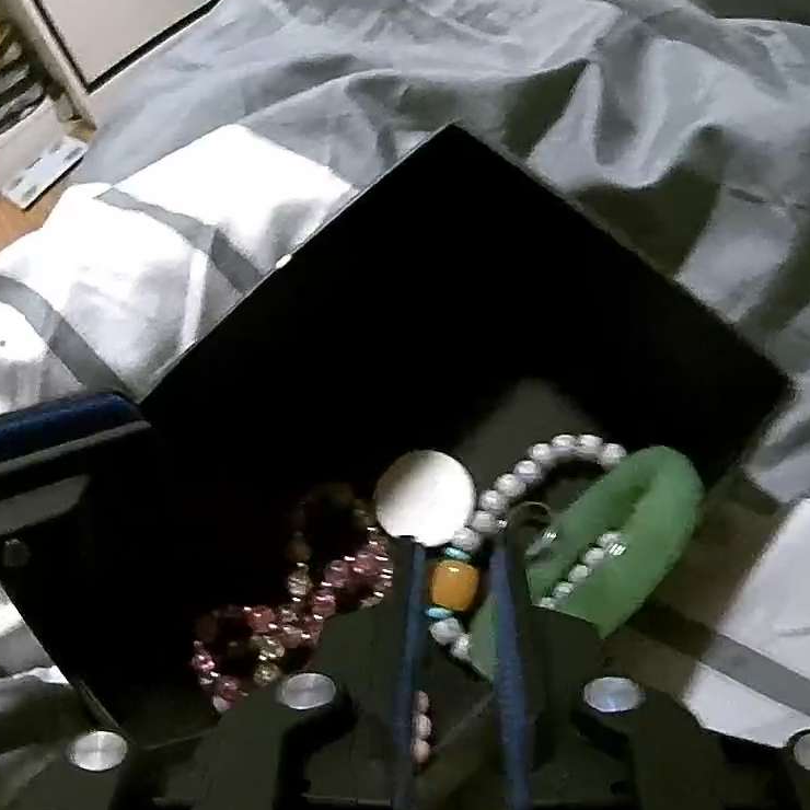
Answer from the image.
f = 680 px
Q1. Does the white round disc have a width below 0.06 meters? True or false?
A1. True.

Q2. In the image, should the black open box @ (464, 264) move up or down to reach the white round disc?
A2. Down.

